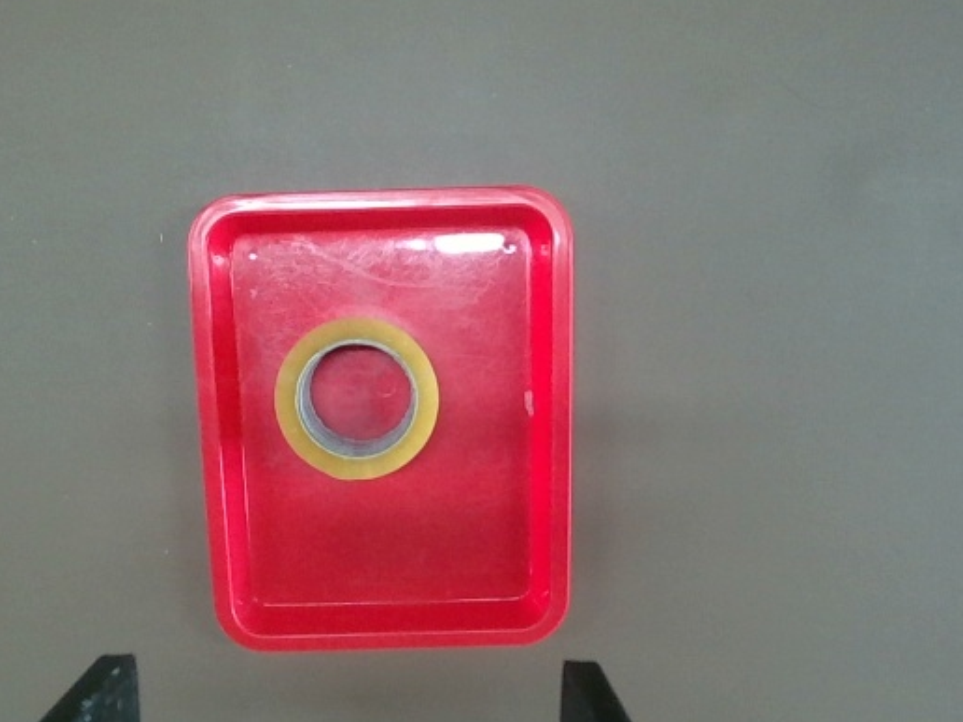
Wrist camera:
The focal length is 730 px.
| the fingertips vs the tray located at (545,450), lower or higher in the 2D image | lower |
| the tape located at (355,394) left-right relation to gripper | left |
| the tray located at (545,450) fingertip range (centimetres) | 38.9 |
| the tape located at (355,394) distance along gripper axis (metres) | 0.384 |
